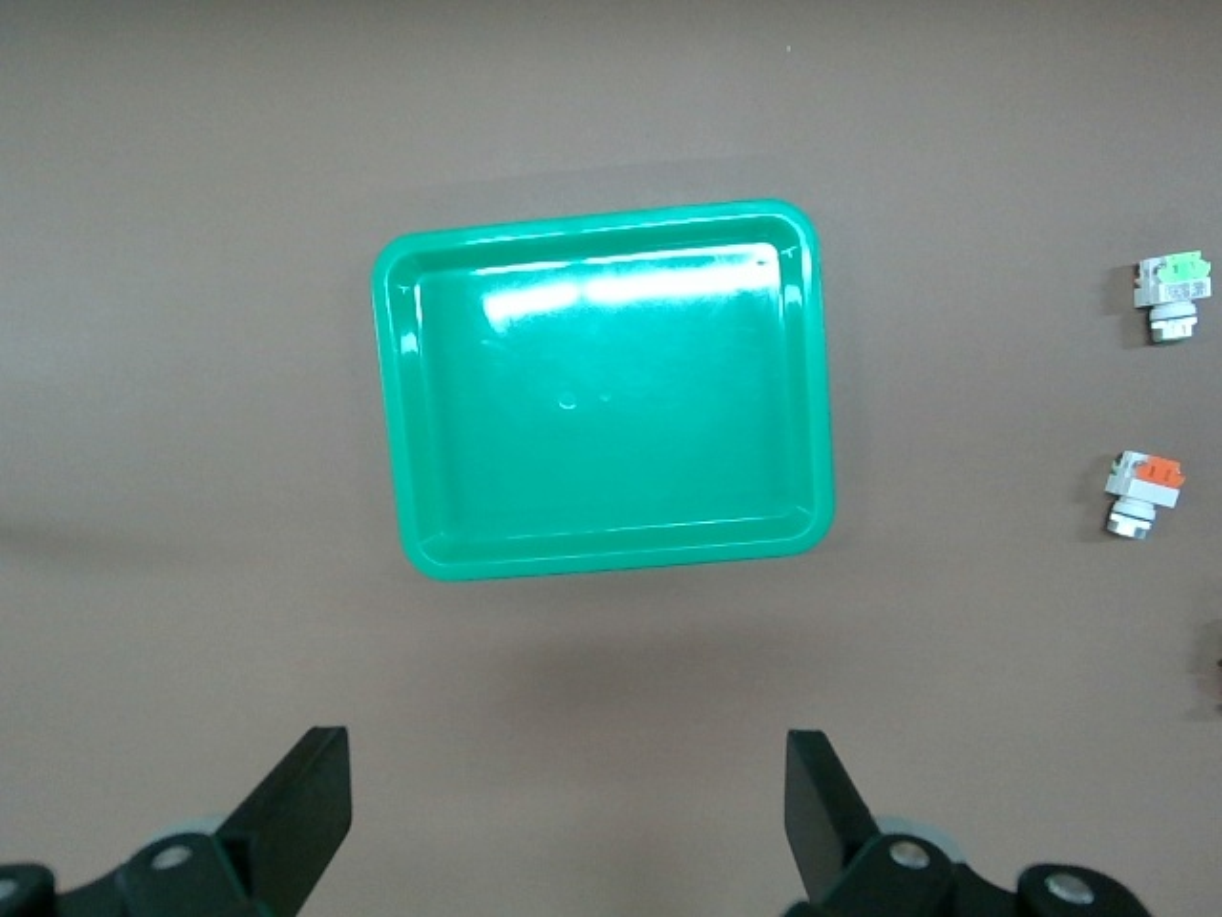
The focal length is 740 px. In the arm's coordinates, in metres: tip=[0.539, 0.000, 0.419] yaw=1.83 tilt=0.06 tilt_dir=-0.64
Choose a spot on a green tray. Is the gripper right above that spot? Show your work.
Green tray: at (611, 383)
Where the gripper would land: (630, 477)
Error right in the picture ≈ -0.013 m
Error up in the picture ≈ 0.075 m
Picture right, in the arm's axes = (cos(yaw), sin(yaw)) = (cos(1.83), sin(1.83)) = (-0.256, 0.967)
Picture up, in the arm's axes = (-sin(yaw), cos(yaw)) = (-0.967, -0.256)
Move = error right × picture right + error up × picture up = -0.013 × (-0.256, 0.967) + 0.075 × (-0.967, -0.256) = (-0.069, -0.032) m
New position = tip + move = (0.539, 0.000) + (-0.069, -0.032) = (0.470, -0.032) m
Length of the move = √((-0.069)² + (-0.032)²) = 0.076 m
Lined up (within 0.02 m)? 0.076 ≥ 0.02, so no
